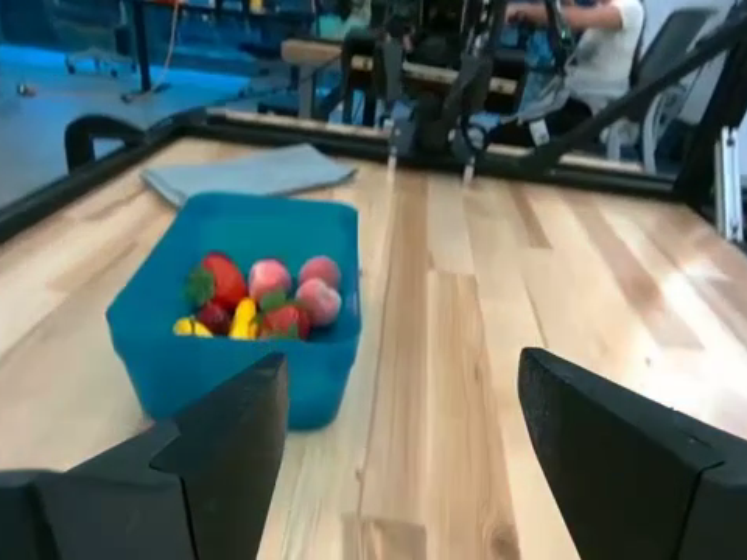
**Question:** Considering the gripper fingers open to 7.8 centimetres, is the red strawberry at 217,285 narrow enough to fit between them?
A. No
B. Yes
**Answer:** B

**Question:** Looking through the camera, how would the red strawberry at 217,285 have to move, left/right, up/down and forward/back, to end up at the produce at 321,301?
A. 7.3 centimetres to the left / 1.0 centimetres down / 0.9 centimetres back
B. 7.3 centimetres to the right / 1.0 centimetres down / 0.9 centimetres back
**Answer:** B

